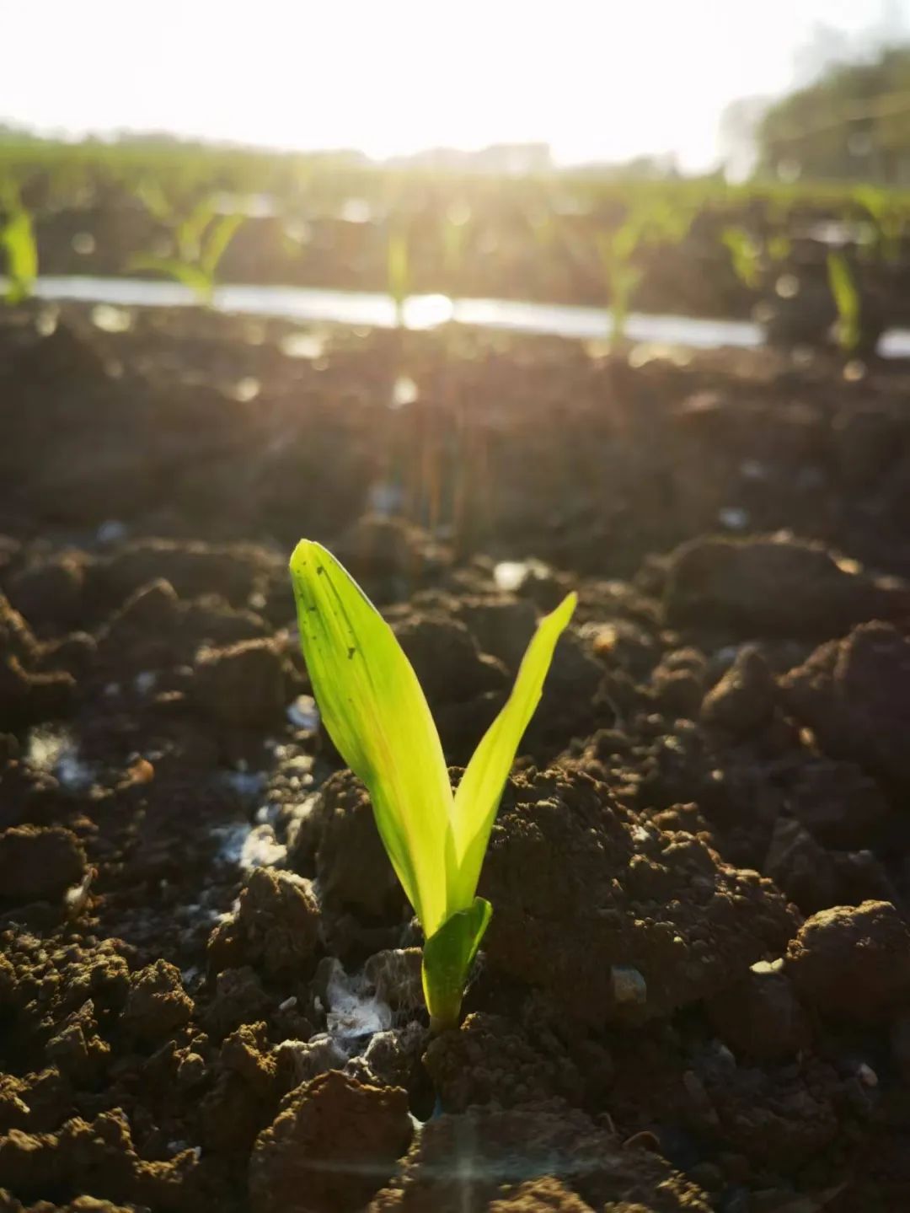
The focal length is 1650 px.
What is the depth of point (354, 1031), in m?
0.28
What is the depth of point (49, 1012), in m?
0.28
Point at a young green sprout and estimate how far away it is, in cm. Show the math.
Position in the image: (414, 759)
Edges: (317, 544), (455, 1024)
Apparent size = √((455 - 317)² + (1024 - 544)²) = 499 px
Actual size ≈ 7.5 cm
Depth = focal length · actual size / apparent size = 1650 · 7.5 / 499 = 24.8 cm
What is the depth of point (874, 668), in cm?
36.4
